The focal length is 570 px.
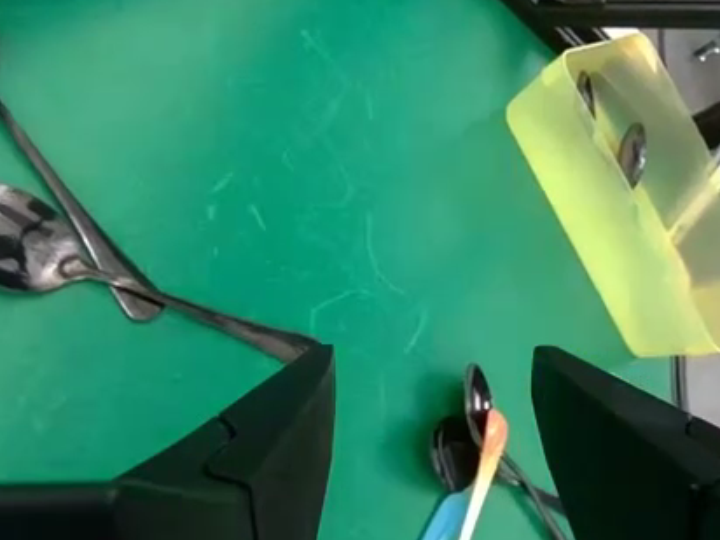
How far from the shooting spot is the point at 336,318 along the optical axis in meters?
0.298

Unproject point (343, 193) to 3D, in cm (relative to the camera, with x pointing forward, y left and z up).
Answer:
(32.8, 0.9, 4.4)

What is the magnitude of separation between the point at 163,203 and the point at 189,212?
0.040 ft

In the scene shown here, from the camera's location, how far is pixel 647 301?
0.417m

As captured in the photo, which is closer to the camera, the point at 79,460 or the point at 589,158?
the point at 79,460

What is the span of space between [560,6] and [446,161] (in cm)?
23.0

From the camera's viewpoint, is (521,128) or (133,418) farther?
(521,128)

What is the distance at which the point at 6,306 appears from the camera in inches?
8.47

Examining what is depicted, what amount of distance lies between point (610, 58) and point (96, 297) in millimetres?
482

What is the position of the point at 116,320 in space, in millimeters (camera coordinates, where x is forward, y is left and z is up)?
(236, 100, -21)

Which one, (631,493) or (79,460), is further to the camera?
(79,460)

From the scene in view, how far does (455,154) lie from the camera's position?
0.398 metres

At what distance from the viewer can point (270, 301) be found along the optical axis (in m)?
0.279

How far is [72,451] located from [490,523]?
219 millimetres

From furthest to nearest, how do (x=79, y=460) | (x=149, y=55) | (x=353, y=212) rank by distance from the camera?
1. (x=353, y=212)
2. (x=149, y=55)
3. (x=79, y=460)

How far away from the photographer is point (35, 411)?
21.0 centimetres

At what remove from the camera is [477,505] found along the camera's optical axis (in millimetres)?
303

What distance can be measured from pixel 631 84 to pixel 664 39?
3.069 meters

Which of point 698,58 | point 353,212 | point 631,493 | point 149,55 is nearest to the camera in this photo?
point 631,493

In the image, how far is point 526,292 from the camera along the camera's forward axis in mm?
396

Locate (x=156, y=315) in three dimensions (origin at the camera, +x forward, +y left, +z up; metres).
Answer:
(0.245, 0.087, -0.019)

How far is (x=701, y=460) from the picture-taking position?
61mm

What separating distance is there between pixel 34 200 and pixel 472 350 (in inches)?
9.62
